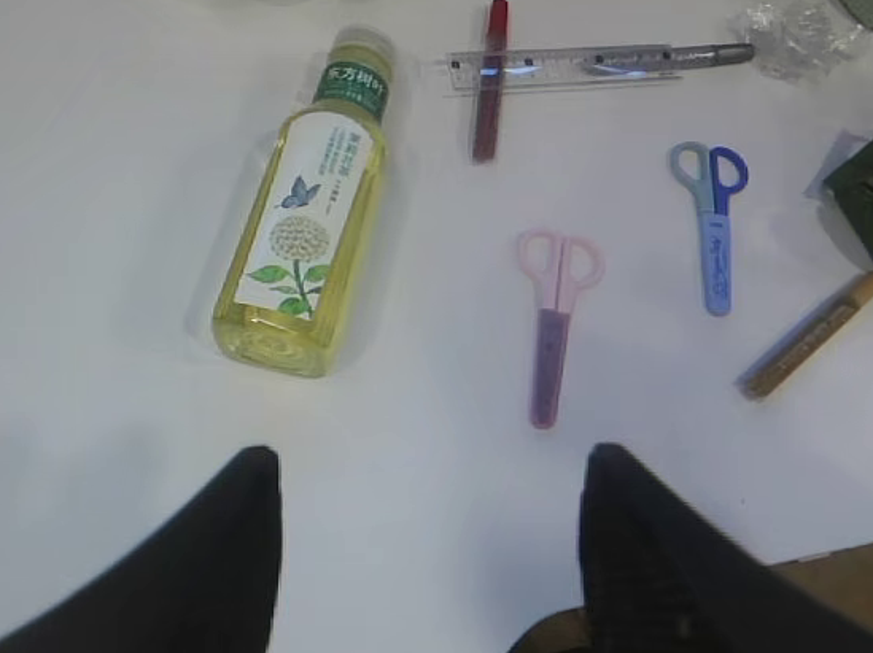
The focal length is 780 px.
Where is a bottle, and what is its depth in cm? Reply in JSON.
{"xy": [283, 299], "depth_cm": 36.7}
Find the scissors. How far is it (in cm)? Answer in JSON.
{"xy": [555, 283], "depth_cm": 46.4}
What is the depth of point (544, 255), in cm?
47.1
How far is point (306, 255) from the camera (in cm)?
37.8
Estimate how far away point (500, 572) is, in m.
0.394
